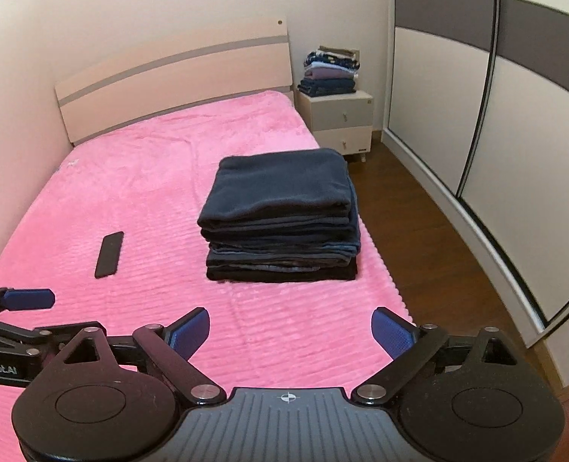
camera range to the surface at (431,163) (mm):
1573
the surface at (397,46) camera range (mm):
1501
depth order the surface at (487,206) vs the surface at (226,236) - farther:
surface at (487,206)
